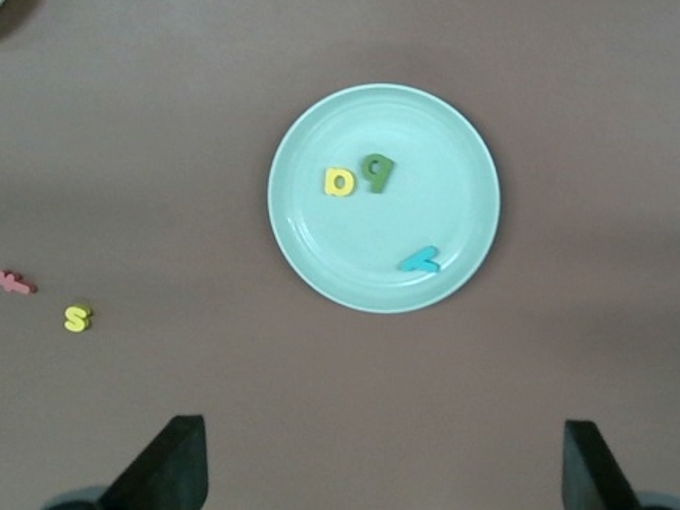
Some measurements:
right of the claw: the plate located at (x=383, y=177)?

no

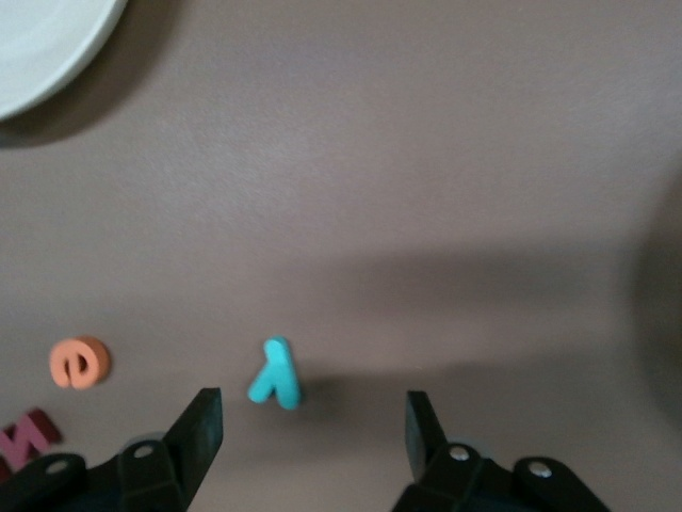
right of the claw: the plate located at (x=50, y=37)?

no

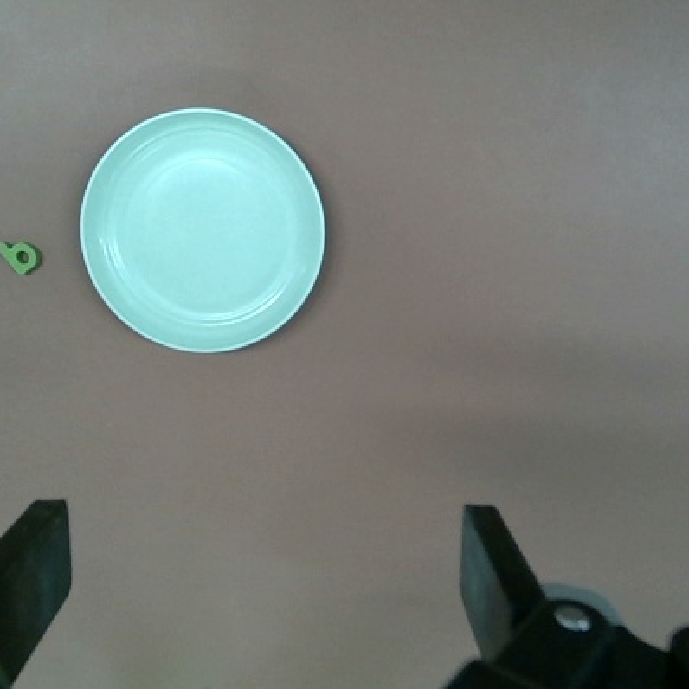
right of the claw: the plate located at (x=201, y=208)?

no

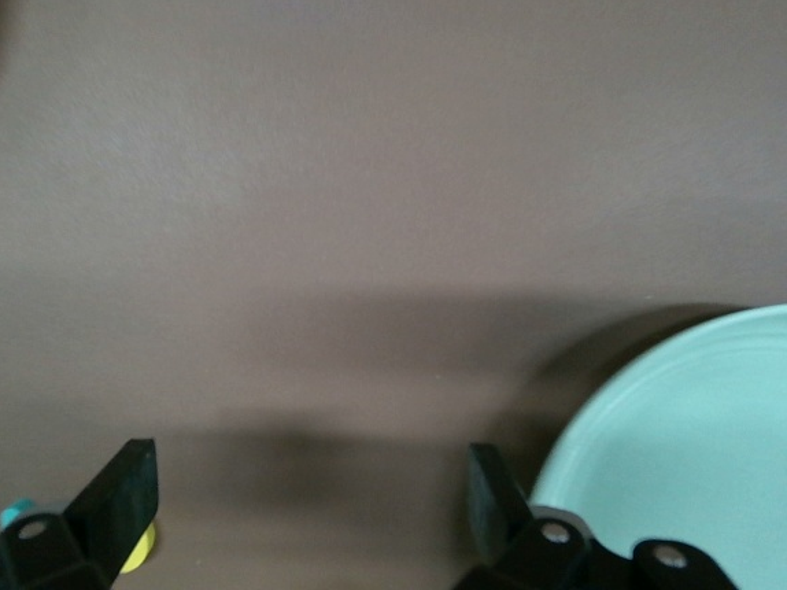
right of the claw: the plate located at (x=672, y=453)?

yes

